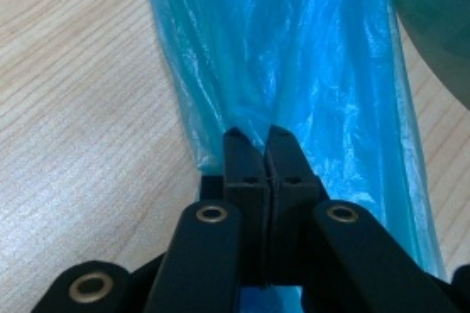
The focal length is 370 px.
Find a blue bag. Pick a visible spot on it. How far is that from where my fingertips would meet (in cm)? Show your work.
Where the fingertips would meet: pixel (254, 165), depth ≈ 11.2 cm
Blue bag: pixel (274, 16), depth ≈ 11.5 cm
Ahead = object depth - fingertip depth = 11.5 - 11.2 = 0.3 cm
Right of the fingertips ≈ 0.7 cm
Down from the fingertips ≈ -4.7 cm
Total distance = sqrt(ahead^2 + right^2 + down^2) = sqrt(0.3^2 + 0.7^2 + (-4.7)^2) = 4.8 cm
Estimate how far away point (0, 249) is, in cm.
10.1
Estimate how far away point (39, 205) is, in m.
0.105
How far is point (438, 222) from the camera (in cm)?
11.1
